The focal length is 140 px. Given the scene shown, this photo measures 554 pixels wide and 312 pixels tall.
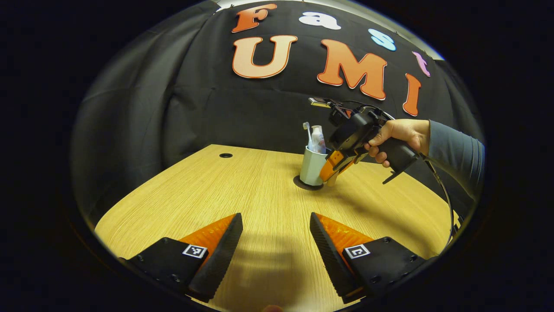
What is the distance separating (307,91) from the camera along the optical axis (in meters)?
0.56

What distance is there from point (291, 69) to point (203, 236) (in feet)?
2.31

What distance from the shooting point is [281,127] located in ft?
2.09

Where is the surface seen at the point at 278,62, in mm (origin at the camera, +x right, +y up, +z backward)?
(10, 518, -500)

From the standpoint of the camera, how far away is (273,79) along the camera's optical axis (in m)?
0.54

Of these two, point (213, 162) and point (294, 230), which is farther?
point (213, 162)

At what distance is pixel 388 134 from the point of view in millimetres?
187

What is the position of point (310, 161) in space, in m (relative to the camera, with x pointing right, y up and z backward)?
(0.091, -0.006, -0.366)

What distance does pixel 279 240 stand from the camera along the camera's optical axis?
0.692 ft

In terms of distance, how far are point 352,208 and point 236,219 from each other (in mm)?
315

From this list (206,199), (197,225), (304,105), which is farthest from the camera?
(304,105)

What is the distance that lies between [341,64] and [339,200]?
687 millimetres

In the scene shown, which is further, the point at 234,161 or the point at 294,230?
the point at 234,161

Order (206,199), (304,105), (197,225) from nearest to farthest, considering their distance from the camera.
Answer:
(197,225) < (206,199) < (304,105)

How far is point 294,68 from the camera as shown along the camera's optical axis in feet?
1.68

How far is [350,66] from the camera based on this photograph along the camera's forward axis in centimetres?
46.8

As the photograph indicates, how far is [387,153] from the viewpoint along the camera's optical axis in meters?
0.20

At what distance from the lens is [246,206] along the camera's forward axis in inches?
11.67

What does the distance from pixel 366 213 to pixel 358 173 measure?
29.4 cm

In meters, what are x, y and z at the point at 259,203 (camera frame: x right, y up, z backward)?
(-0.041, -0.119, -0.312)

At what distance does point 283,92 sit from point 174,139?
569 millimetres

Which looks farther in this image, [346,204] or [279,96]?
[279,96]

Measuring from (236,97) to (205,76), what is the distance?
0.775 ft
